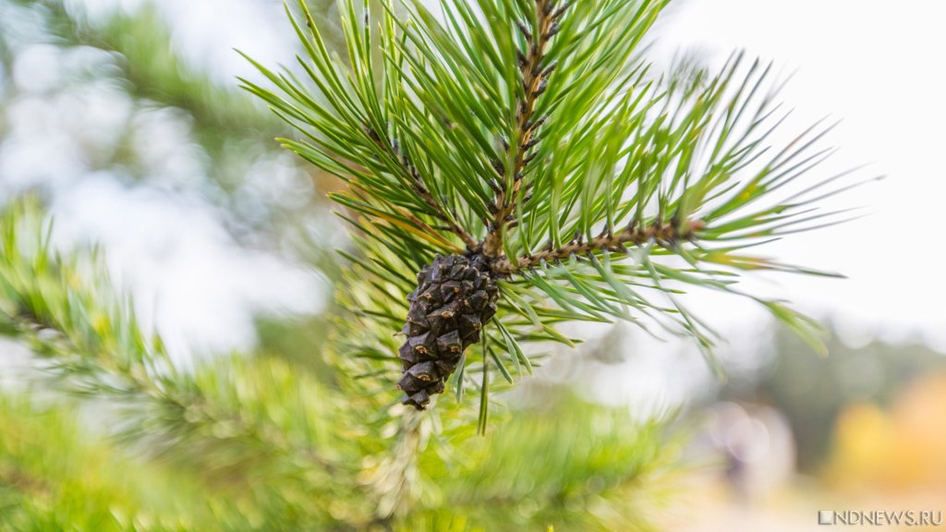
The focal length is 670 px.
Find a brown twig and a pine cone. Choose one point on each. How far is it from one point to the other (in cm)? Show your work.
Brown twig: at (604, 244), depth ≈ 17.1 cm
Pine cone: at (442, 323), depth ≈ 18.3 cm
Offset in the image plane ≈ 4.6 cm
Depth offset = 18.3 − 17.1 = 1.2 cm
Distance = √(offset in the image plane² + depth offset²) = √(4.6² + 1.2²) = 4.8 cm
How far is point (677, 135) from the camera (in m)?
0.16
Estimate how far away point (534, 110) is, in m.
0.17
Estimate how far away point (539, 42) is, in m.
0.16
